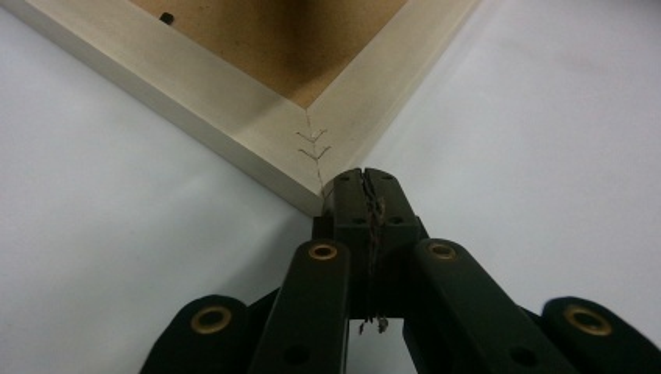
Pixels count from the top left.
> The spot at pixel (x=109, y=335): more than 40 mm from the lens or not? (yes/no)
Yes.
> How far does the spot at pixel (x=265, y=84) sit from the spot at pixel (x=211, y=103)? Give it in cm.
2.4 cm.
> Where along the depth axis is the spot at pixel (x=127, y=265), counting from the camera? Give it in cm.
10.1 cm.
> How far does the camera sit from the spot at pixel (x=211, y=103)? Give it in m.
0.106 m.
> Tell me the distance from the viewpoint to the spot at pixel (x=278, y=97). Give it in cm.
11.6 cm.
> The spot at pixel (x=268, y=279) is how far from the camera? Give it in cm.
9.0 cm.
